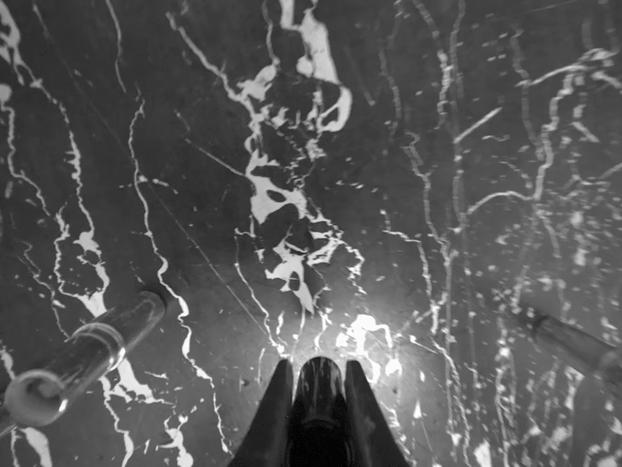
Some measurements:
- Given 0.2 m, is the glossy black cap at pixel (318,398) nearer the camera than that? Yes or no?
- yes
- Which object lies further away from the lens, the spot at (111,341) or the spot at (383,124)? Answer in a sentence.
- The spot at (383,124) is deeper.
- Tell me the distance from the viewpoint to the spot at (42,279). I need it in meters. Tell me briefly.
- 0.134 m.
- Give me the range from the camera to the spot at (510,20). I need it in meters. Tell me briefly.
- Depth: 0.122 m.
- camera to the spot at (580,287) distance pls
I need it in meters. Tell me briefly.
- 0.146 m.
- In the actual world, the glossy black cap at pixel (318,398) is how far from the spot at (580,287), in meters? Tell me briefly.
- roughly 0.172 m
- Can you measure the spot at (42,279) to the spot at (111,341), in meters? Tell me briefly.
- Close to 0.065 m.
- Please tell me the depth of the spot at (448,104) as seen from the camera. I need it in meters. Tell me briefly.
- Roughly 0.127 m.
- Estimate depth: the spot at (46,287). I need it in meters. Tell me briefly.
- About 0.134 m.
